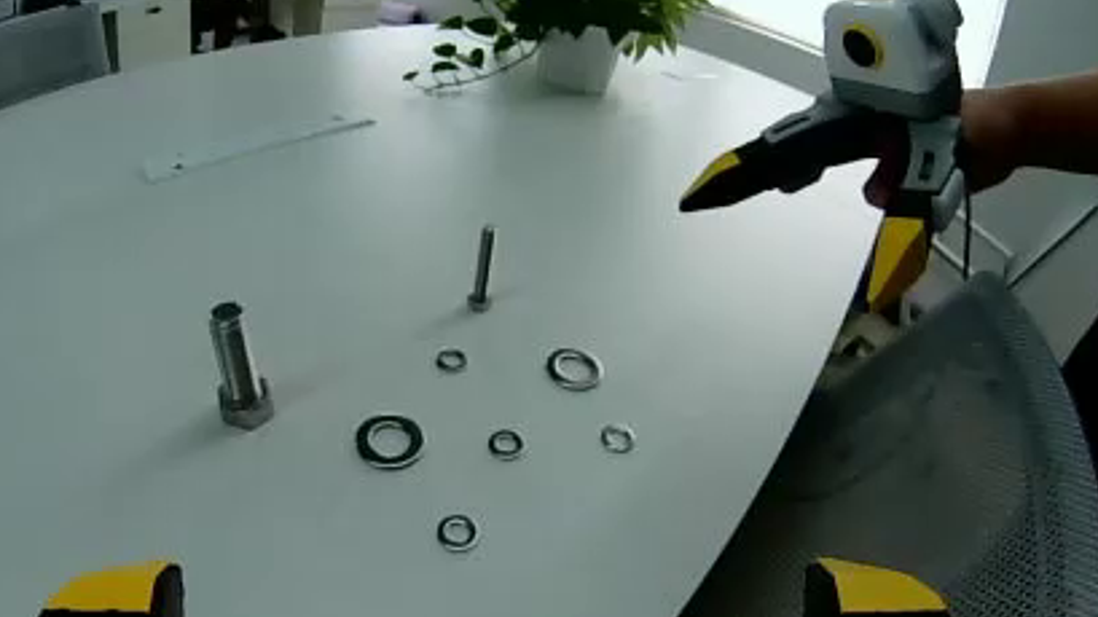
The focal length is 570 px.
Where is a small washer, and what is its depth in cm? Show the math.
Location: (382, 422)
Opposite edges: (355, 441), (422, 441)
Size in the image = 422 - 355 = 67 px
Physical size ~ 3.4 cm
Depth = focal length * physical size / size in the image = 570 * 3.4 / 67 = 28.9 cm
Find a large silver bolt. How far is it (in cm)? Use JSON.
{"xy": [245, 401], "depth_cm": 26.8}
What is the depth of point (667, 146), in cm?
74.2
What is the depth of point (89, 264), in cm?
36.8
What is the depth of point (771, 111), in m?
1.153
